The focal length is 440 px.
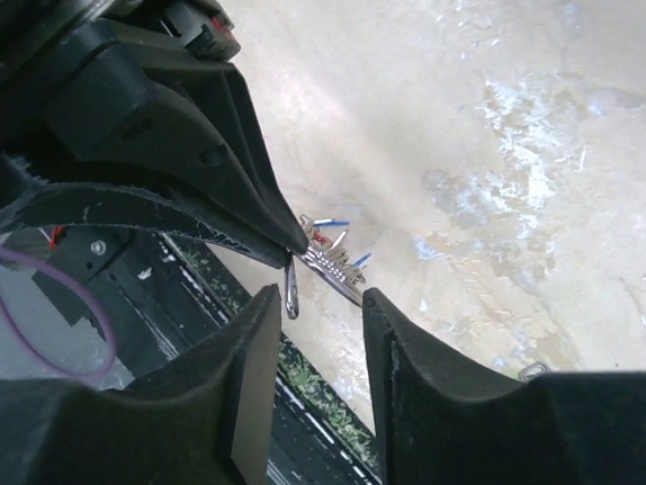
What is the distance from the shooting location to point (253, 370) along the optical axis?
0.109 metres

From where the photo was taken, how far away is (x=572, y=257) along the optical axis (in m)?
0.350

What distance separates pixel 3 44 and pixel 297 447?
0.385m

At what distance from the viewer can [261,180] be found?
178mm

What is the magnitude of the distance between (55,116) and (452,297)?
1.090 feet

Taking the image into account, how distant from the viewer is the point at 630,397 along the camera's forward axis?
33 millimetres

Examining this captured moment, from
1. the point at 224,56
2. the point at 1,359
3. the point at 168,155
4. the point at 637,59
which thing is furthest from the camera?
the point at 1,359

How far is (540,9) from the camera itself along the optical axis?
0.347 meters

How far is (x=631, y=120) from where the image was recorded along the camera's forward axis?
0.338m

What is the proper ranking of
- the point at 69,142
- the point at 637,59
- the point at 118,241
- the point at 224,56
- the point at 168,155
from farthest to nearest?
1. the point at 118,241
2. the point at 637,59
3. the point at 224,56
4. the point at 168,155
5. the point at 69,142

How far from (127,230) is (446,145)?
0.296m

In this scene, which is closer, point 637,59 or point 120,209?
point 120,209

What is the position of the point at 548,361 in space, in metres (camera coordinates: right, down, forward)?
(0.183, 0.097, 0.356)

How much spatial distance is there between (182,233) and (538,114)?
0.313 meters

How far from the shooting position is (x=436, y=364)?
8.1cm

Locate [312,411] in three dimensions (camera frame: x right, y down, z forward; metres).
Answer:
(-0.010, 0.152, 0.396)

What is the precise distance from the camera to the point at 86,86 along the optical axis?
0.084 m

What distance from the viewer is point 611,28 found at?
1.111 feet

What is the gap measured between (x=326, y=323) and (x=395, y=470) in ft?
0.993

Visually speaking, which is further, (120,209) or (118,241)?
(118,241)

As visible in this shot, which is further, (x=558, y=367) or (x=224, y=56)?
(x=558, y=367)

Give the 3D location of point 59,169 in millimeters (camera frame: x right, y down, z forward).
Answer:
(-59, -16, 97)

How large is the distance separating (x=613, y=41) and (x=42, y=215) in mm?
401
